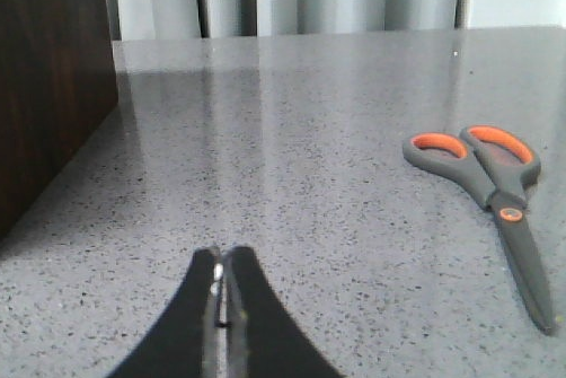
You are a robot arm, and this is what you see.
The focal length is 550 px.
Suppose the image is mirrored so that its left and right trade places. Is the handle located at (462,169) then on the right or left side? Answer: left
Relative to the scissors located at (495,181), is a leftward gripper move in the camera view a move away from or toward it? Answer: away from
